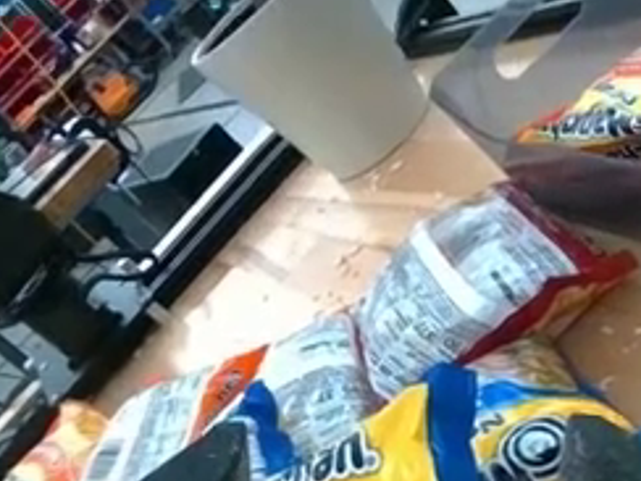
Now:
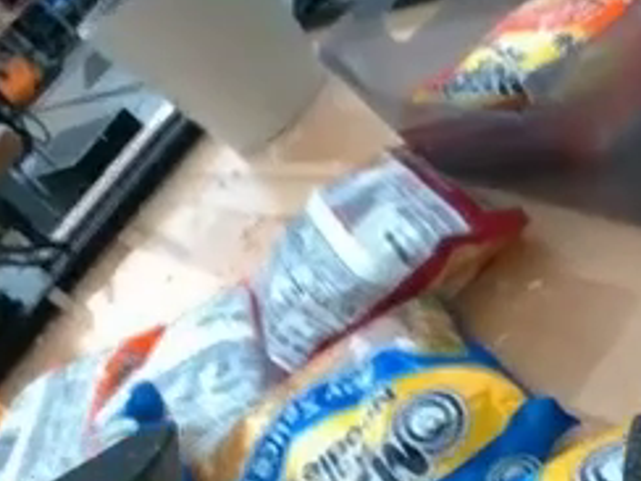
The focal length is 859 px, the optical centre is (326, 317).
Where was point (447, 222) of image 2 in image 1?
[554, 262]
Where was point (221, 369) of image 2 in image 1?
[324, 396]
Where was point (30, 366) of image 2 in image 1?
[128, 379]
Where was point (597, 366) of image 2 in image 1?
out of view
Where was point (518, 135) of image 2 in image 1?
[629, 180]
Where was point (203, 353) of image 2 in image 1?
[306, 379]
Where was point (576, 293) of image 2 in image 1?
out of view
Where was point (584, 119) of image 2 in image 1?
out of view
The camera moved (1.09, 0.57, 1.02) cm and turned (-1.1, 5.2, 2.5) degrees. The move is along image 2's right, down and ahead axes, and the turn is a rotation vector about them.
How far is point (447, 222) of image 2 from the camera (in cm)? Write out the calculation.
Same point in image 1: (554, 262)
Lens distortion: small
With the camera's turn undone = (554, 262) rotated by (1.1, -5.2, -2.5) degrees = (470, 239)
Shift in x = 470 - 447 = 23 px
Pixels from centre = 470 - 326 = 144 px
Depth = (focal length · move right - pixels from centre · move ahead) / shift = (859 · 1.09 - 144 · 1.02) / 23 = (936.31 - 146.88) / 23 = 789.43 / 23 = 34.3 cm
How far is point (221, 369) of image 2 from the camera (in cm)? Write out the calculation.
Same point in image 1: (324, 396)
Lens distortion: small
With the camera's turn undone = (324, 396) rotated by (1.1, -5.2, -2.5) degrees = (249, 381)
Shift in x = 249 - 221 = 28 px
Pixels from centre = 249 - 326 = -77 px
Depth = (focal length · move right - pixels from centre · move ahead) / shift = (859 · 1.09 - (-77) · 1.02) / 28 = (936.31 - (-78.54)) / 28 = 1014.85 / 28 = 36.2 cm
